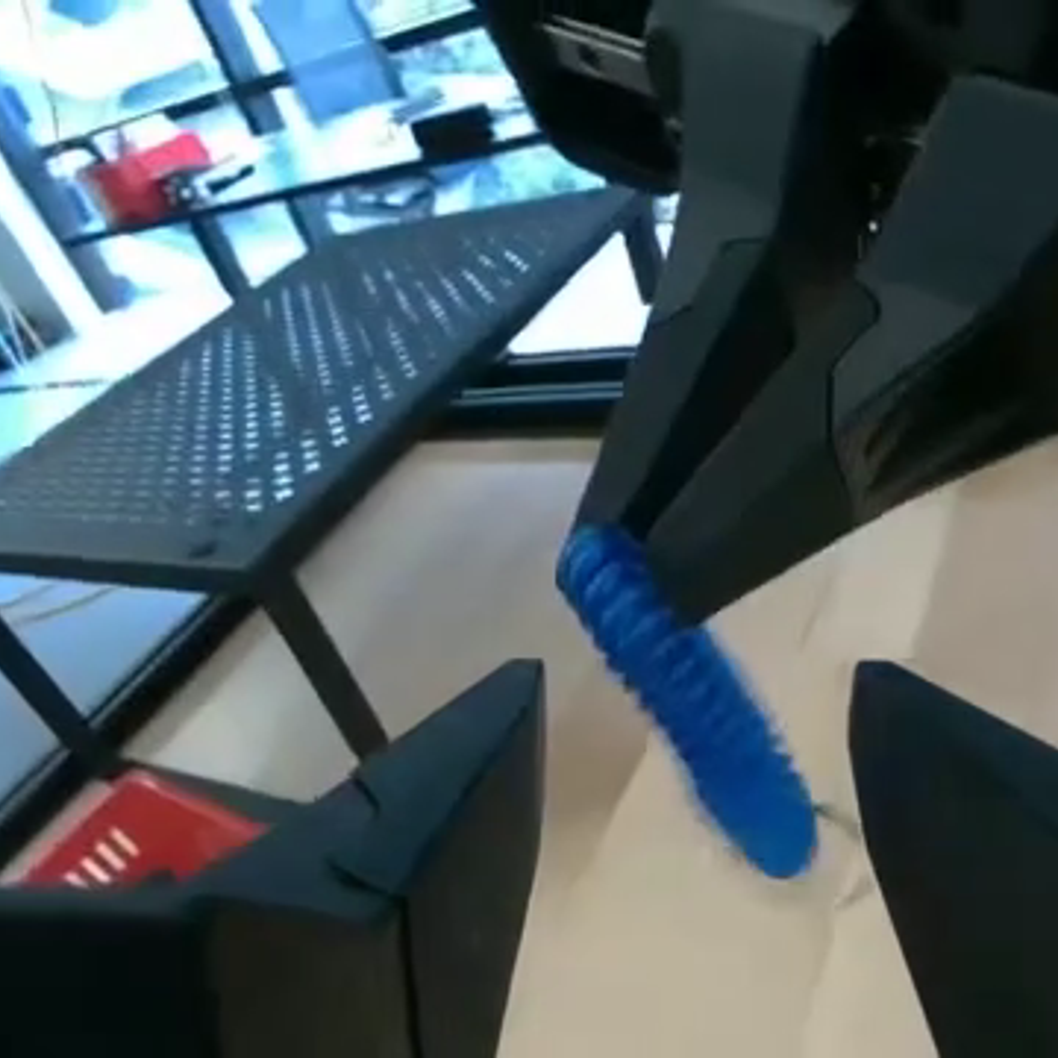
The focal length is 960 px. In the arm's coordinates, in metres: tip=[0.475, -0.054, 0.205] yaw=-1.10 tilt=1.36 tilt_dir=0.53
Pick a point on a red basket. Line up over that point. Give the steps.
Red basket: at (160, 833)
Going straight down, the gripper lands at: (710, 753)
Offset right in the picture ≈ -0.244 m
Offset up in the picture ≈ 0.175 m (measured parallel to the ground, though from here the point appears below the landing spot)
Picture right, in the arm's axes = (cos(yaw), sin(yaw)) = (cos(-1.10), sin(-1.10)) = (0.454, -0.891)
Picture up, in the arm's axes = (-sin(yaw), cos(yaw)) = (0.891, 0.454)
Move = offset right × picture right + offset up × picture up = -0.244 × (0.454, -0.891) + 0.175 × (0.891, 0.454) = (0.045, 0.297) m
Goal = tip + move = (0.475, -0.054) + (0.045, 0.297) = (0.520, 0.243) m
Length of the move = √(0.045² + 0.297²) = 0.300 m
Lined up already (within 0.02 m)? 0.300 ≥ 0.02, so no
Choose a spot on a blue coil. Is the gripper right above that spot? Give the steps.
Blue coil: at (662, 650)
Going straight down, the gripper lands at: (710, 753)
Offset right in the picture ≈ -0.003 m
Offset up in the picture ≈ 0.008 m
Picture right, in the arm's axes = (cos(yaw), sin(yaw)) = (cos(-1.10), sin(-1.10)) = (0.454, -0.891)
Picture up, in the arm's axes = (-sin(yaw), cos(yaw)) = (0.891, 0.454)
Move = offset right × picture right + offset up × picture up = -0.003 × (0.454, -0.891) + 0.008 × (0.891, 0.454) = (0.006, 0.006) m
Goal = tip + move = (0.475, -0.054) + (0.006, 0.006) = (0.481, -0.048) m
Length of the move = √(0.006² + 0.006²) = 0.008 m
Lined up (within 0.02 m)? 0.008 < 0.02, so yes
